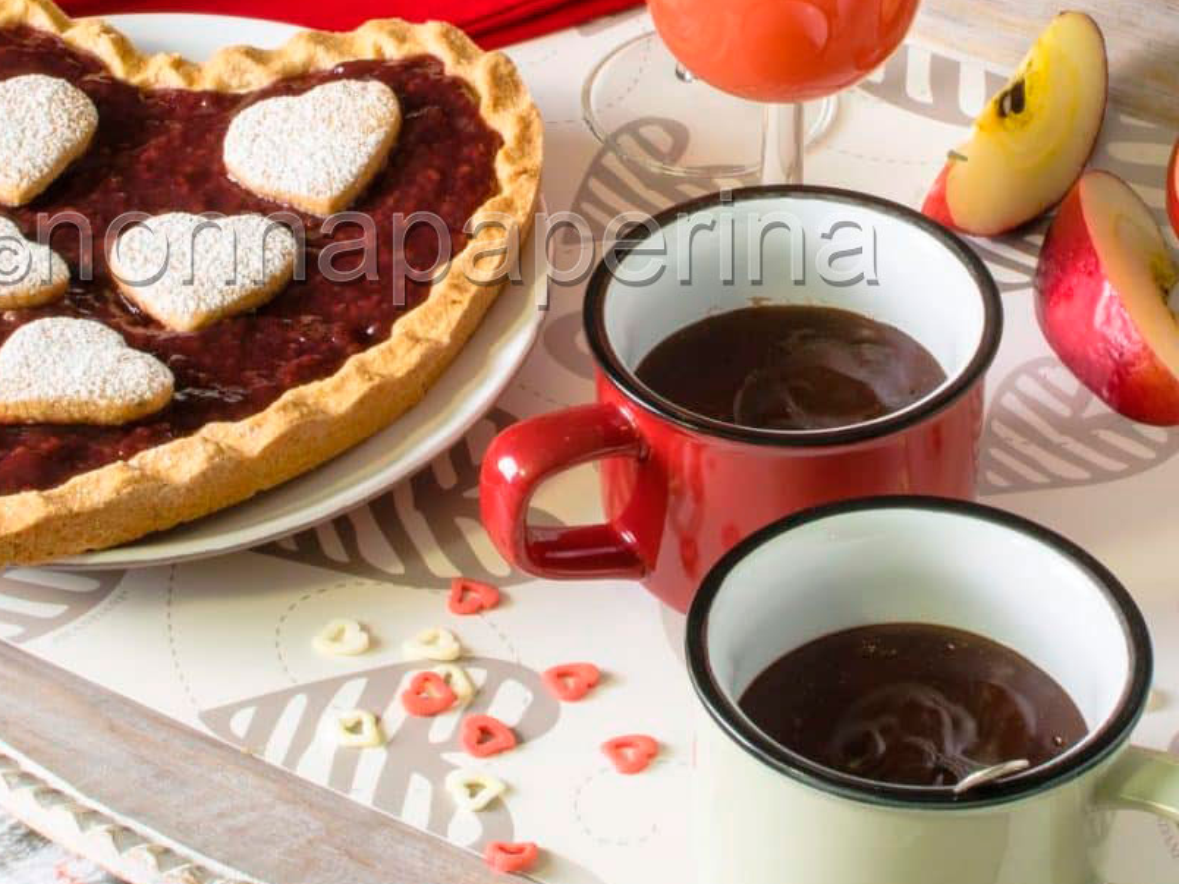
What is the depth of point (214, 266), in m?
0.96
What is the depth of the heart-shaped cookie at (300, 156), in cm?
98.9
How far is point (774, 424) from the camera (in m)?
0.88
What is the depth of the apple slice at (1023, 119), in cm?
98.7
